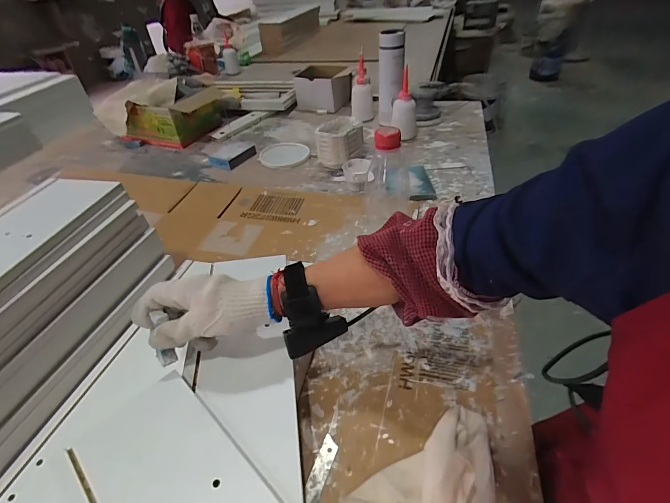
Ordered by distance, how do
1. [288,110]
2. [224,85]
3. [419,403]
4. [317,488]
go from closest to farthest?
1. [317,488]
2. [419,403]
3. [288,110]
4. [224,85]

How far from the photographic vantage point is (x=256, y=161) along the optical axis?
2.942ft

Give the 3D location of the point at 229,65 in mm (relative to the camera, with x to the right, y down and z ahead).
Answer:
(-428, -757, 1457)

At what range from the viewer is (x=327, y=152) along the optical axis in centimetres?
80.8

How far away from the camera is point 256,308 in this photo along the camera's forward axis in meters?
0.350

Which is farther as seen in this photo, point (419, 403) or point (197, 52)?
point (197, 52)

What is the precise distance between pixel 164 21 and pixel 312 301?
201.2cm

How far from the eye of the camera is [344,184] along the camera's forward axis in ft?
2.537

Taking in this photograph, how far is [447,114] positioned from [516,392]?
0.848 m

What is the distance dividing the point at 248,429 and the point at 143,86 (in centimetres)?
95.5

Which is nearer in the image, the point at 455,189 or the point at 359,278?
the point at 359,278

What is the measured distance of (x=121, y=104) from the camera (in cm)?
91.2

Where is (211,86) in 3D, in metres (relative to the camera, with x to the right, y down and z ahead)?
(-0.349, -0.465, 1.006)

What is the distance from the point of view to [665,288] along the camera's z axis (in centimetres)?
16.9

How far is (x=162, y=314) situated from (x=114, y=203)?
194mm

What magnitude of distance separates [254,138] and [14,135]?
1.284 meters

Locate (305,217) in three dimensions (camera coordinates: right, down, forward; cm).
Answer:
(-5.6, -6.5, 68.5)

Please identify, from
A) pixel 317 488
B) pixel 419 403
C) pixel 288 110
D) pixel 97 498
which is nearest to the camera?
pixel 97 498

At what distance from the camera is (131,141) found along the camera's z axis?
3.319ft

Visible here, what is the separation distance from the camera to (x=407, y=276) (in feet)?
1.057

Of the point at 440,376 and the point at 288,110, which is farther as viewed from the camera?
the point at 288,110

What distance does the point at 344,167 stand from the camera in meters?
0.780

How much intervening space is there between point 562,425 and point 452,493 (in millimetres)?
159
